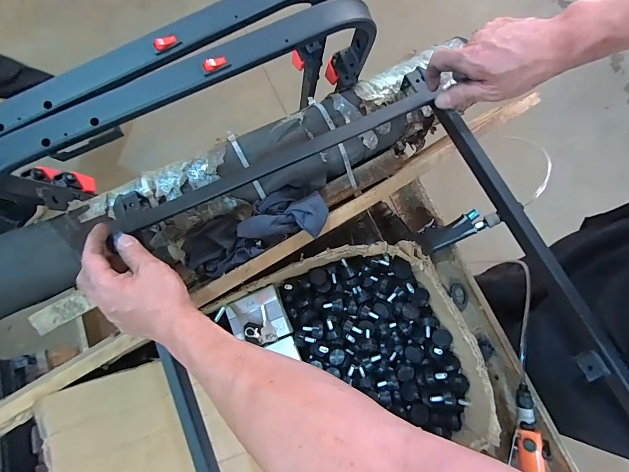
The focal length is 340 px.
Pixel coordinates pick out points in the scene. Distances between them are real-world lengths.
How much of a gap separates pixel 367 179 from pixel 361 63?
0.553ft

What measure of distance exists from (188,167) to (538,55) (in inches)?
17.93

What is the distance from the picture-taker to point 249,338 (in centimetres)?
50.0

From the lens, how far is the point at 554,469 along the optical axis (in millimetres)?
614

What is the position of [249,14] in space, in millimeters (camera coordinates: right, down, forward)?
(-69, -237, 357)

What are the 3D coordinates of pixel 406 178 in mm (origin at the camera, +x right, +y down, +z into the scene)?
(137, -86, 505)

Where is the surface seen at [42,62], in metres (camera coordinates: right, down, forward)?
(-1.344, -0.856, 1.650)

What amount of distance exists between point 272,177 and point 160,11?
191.5 centimetres

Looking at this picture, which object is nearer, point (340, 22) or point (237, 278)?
point (340, 22)

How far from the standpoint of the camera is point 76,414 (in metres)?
0.448

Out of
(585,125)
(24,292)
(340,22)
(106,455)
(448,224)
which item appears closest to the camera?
(340,22)

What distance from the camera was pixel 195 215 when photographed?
48.9 cm

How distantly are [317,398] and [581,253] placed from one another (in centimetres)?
51.6

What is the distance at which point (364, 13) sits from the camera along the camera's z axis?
37.3 centimetres

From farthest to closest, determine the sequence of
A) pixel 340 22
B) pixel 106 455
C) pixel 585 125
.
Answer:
pixel 585 125 > pixel 106 455 > pixel 340 22

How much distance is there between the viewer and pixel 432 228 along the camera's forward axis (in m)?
0.673

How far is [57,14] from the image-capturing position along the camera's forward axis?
1680mm

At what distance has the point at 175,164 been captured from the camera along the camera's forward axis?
0.507 metres

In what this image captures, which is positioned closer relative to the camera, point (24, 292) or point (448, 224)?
point (24, 292)

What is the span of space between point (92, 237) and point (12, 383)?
3.362ft

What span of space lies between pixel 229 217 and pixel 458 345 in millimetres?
400

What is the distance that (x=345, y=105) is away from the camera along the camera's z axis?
50.5 centimetres

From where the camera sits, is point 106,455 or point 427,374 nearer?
point 106,455
